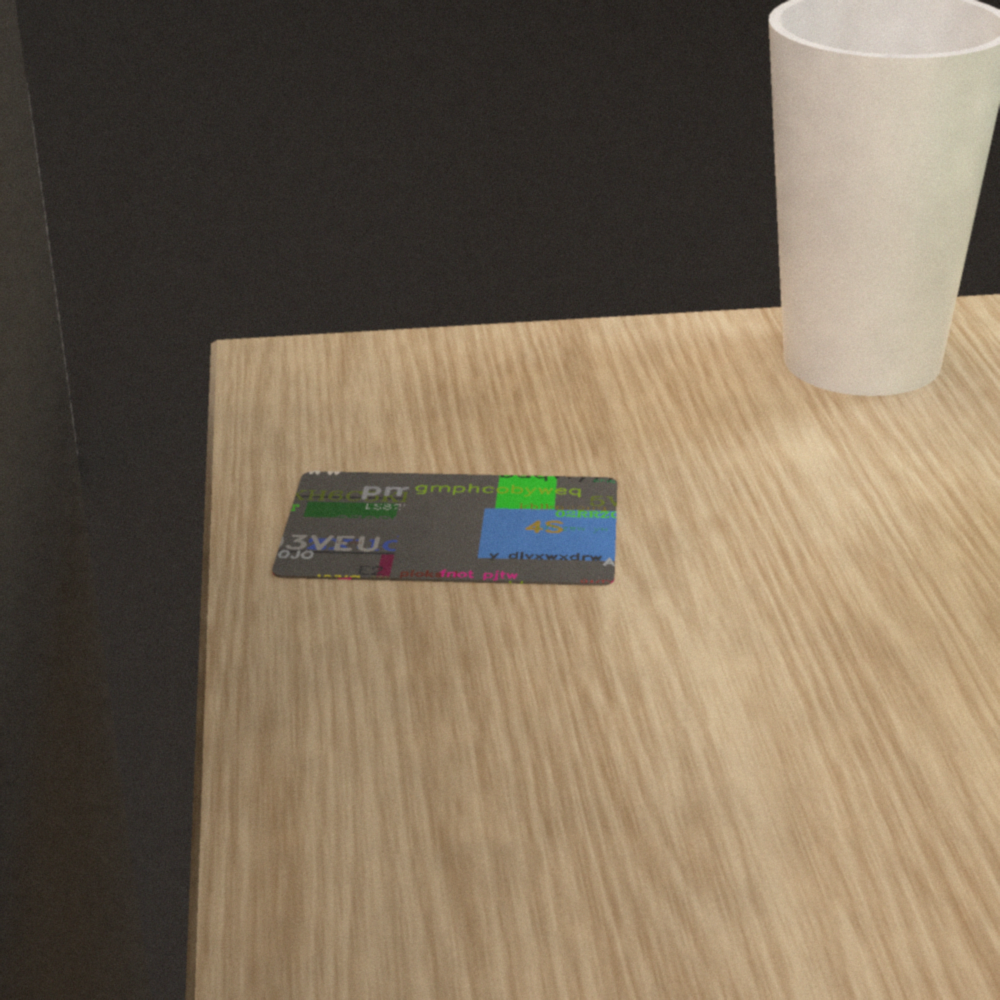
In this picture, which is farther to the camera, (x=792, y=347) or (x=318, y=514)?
(x=792, y=347)

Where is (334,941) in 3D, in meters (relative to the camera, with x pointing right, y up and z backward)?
(-0.032, -0.085, -0.379)

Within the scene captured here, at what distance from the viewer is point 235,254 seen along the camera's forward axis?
2.593 metres

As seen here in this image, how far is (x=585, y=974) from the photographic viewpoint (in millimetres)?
370

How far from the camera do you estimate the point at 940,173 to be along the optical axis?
21.19 inches

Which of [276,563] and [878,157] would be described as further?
[878,157]

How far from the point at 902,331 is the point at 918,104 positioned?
70 mm

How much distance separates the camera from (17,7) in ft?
11.906

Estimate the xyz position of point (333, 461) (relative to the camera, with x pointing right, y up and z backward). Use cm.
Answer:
(-4.6, 1.1, -54.6)

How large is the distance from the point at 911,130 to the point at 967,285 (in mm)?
2010

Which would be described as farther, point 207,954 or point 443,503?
point 443,503

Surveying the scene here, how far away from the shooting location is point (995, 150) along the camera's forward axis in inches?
114.09

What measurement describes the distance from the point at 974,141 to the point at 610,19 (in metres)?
3.067

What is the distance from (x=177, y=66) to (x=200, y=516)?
1.522 m

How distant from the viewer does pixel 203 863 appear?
0.399 meters

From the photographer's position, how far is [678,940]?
0.378 m

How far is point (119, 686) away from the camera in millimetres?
1740
